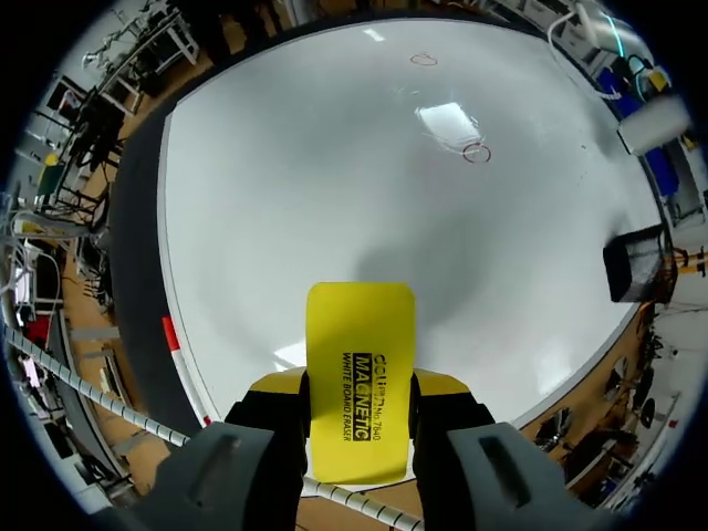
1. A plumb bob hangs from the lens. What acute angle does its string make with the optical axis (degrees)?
8°.
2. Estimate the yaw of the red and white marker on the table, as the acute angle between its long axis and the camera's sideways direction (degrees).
70°.
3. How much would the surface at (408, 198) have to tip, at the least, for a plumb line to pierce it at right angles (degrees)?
0°.
